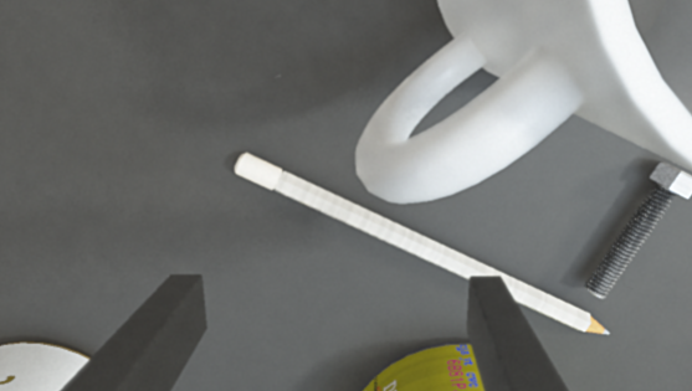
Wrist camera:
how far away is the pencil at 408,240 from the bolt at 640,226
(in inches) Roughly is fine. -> ~3in
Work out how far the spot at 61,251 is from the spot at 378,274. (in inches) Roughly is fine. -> About 4in.
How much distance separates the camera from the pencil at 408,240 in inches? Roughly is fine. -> 7in from the camera.
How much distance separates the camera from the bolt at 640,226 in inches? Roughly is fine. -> 6in from the camera.
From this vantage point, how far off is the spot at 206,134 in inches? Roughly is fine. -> Close to 7in.
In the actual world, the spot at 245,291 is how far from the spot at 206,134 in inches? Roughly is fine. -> Somewhere around 2in.
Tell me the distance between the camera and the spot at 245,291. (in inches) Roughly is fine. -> 7in.
